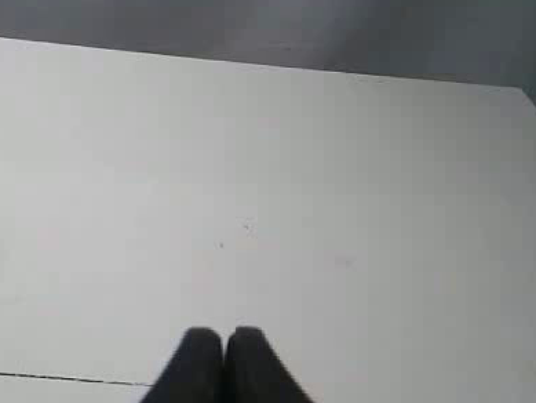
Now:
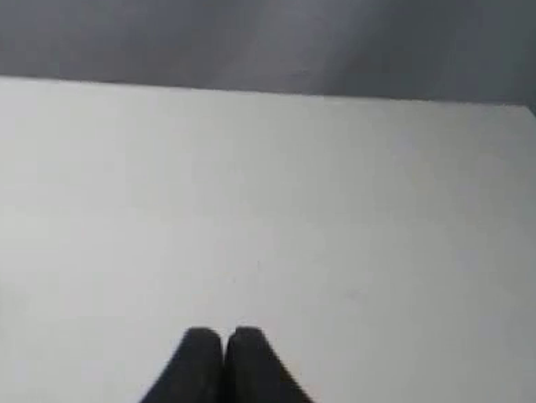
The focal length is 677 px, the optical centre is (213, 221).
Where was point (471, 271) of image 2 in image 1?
[463, 240]
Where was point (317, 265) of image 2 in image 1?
[306, 229]
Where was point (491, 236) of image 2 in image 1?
[483, 208]
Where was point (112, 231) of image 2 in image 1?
[95, 187]
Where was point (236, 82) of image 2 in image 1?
[227, 57]
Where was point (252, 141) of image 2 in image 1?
[243, 107]
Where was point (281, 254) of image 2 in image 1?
[269, 217]
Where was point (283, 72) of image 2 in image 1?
[275, 49]
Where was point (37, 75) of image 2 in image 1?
[24, 41]
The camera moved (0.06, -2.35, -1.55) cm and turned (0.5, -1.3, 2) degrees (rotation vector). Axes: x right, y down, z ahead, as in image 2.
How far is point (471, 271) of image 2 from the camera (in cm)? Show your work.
Match in image 1: (463, 240)
Lens distortion: small
Corrected for the turn = (463, 240) rotated by (-0.5, 1.3, -2) degrees = (481, 237)
Shift in y = 237 - 271 = -34 px
Pixels from centre = 237 - 221 = 16 px
Depth = (focal length × move down - pixels from centre × move ahead) / shift = (677 × (-2.35) - 16 × (-1.55)) / (-34) = (-1590.95 - (-24.8)) / (-34) = -1566.15 / (-34) = 46.1 cm
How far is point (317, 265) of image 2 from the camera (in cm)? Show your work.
Match in image 1: (306, 229)
Lens distortion: small
Corrected for the turn = (306, 229) rotated by (-0.5, 1.3, -2) degrees = (322, 231)
Shift in y = 231 - 265 = -34 px
Pixels from centre = 231 - 221 = 10 px
Depth = (focal length × move down - pixels from centre × move ahead) / shift = (677 × (-2.35) - 10 × (-1.55)) / (-34) = (-1590.95 - (-15.5)) / (-34) = -1575.45 / (-34) = 46.3 cm
